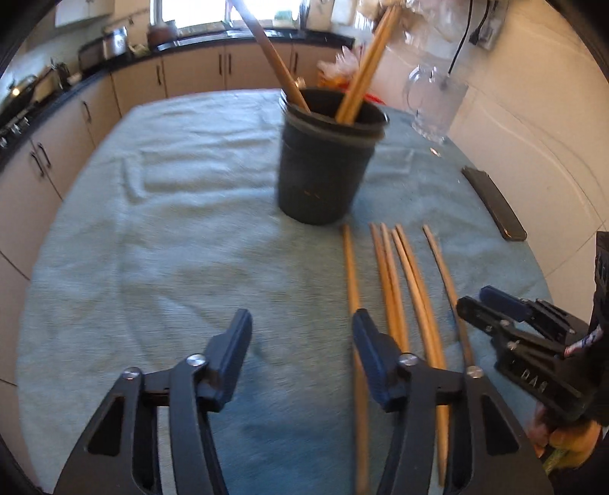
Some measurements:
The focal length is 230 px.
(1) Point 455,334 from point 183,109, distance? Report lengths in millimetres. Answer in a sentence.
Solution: The 3D distance between point 455,334 and point 183,109 comes to 502 millimetres.
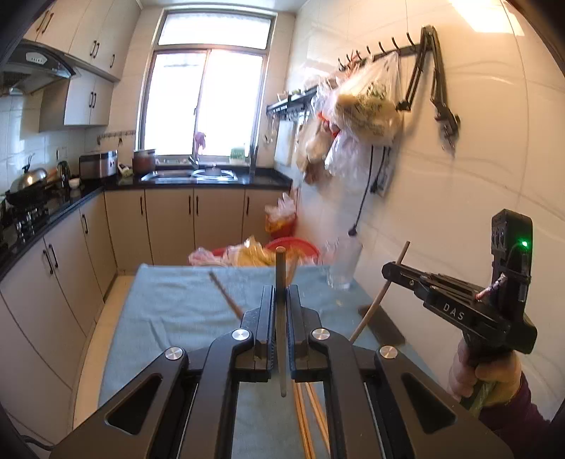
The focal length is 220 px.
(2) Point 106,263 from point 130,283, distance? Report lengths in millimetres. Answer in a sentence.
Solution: The 3D distance between point 106,263 and point 130,283 comes to 259 millimetres.
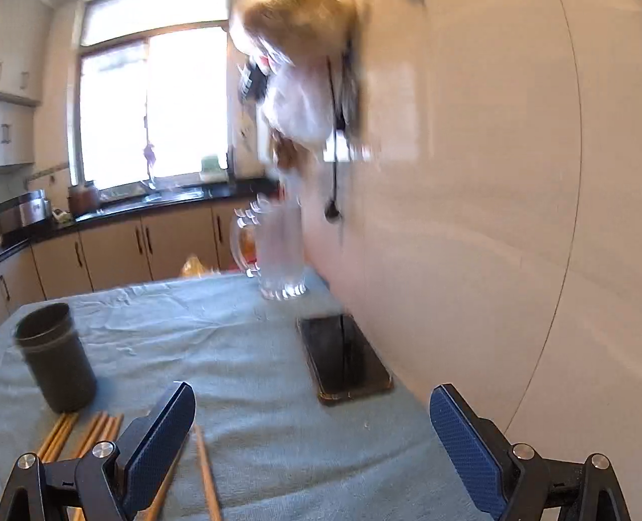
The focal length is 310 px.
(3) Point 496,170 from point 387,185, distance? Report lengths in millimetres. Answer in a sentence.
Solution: The 3D distance between point 496,170 and point 387,185 comes to 244 millimetres.
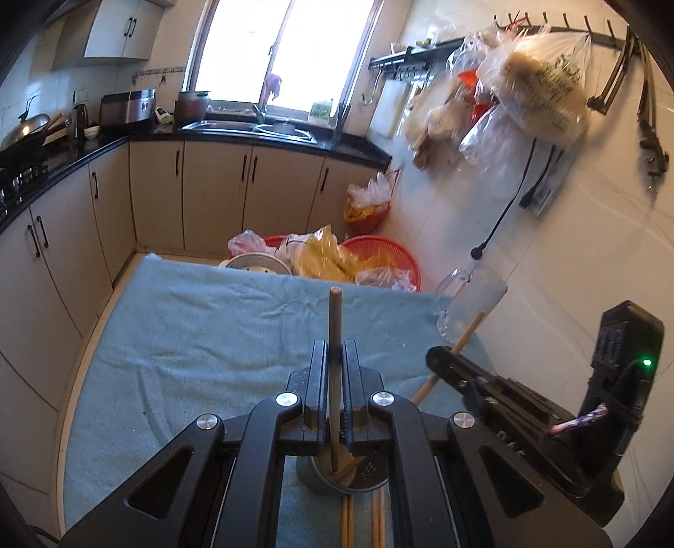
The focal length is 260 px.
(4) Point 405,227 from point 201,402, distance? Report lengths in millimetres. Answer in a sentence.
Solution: The 3D distance between point 405,227 and point 201,402 comes to 1004 millimetres.
